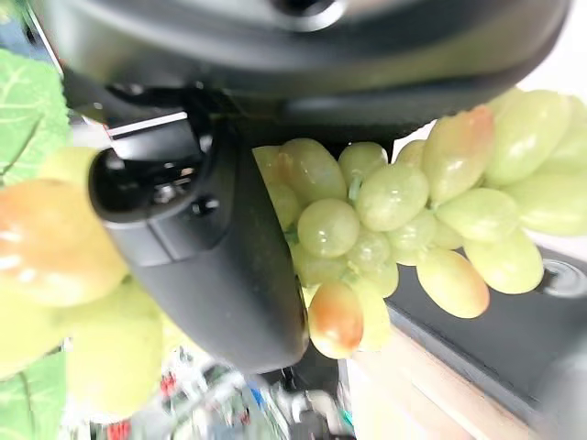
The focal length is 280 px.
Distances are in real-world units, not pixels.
pixel 526,255 to pixel 527,155 dist: 40 millimetres.
pixel 225,275 to pixel 382,97 dist: 53 millimetres.
pixel 23,243 to pixel 329,130 dist: 92 millimetres.
pixel 78,311 distance from lens: 87 millimetres.
shallower of pixel 527,155 and pixel 23,243: Pixel 23,243.
